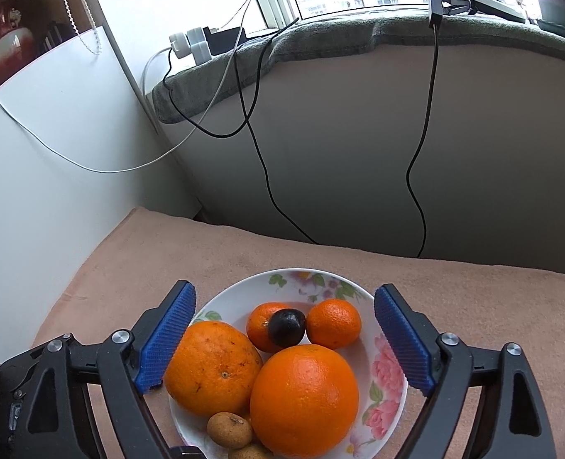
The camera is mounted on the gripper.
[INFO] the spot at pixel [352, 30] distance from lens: 20 cm
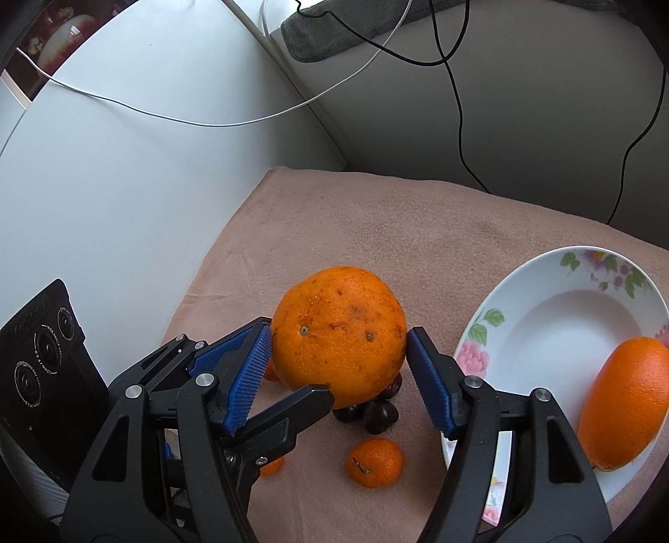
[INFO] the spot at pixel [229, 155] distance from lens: 33 cm
